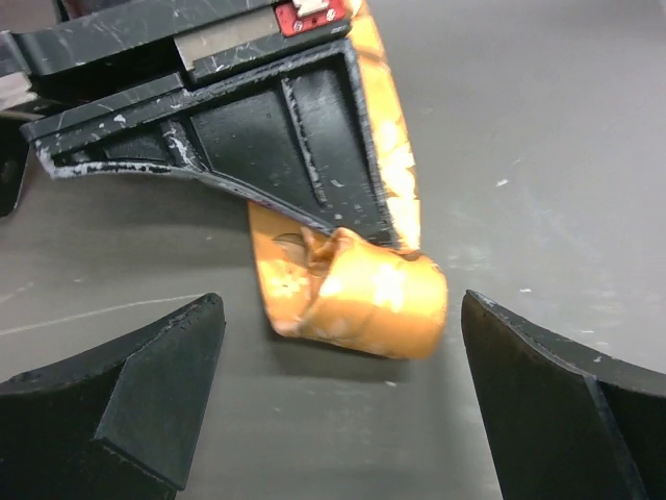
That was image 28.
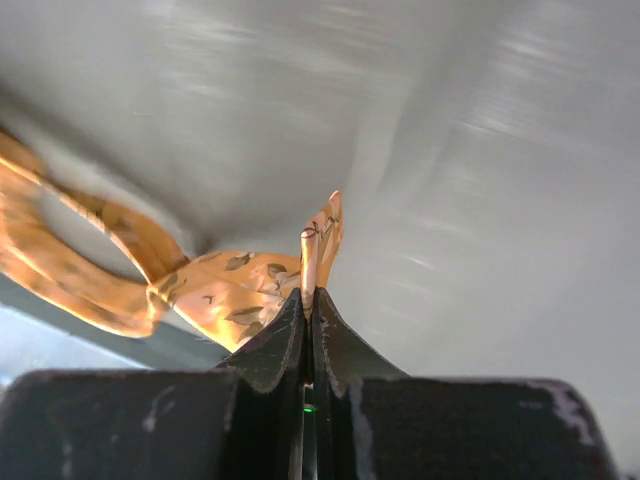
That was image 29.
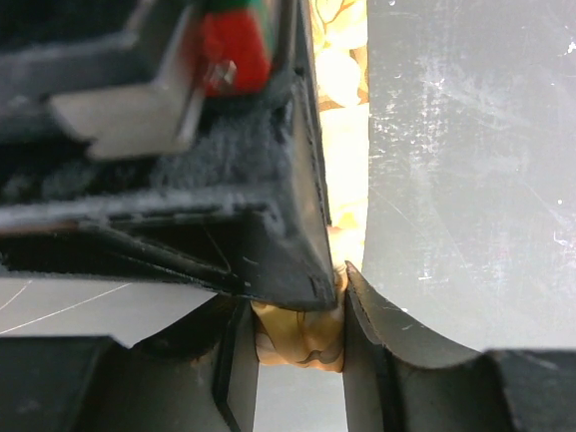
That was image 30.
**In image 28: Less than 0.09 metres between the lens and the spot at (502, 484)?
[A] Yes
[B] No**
[B] No

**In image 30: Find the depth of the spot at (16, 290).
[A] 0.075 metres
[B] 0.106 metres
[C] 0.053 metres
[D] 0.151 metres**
[D] 0.151 metres

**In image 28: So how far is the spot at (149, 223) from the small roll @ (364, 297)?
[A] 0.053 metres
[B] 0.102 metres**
[B] 0.102 metres

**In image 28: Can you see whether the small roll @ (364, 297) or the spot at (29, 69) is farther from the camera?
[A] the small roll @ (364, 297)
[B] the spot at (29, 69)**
[A] the small roll @ (364, 297)

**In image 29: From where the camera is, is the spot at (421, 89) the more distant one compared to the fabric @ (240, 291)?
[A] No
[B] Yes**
[A] No

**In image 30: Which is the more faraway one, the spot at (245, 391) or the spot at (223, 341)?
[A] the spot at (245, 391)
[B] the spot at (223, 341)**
[A] the spot at (245, 391)

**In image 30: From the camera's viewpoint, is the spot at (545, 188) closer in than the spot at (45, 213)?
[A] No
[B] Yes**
[A] No

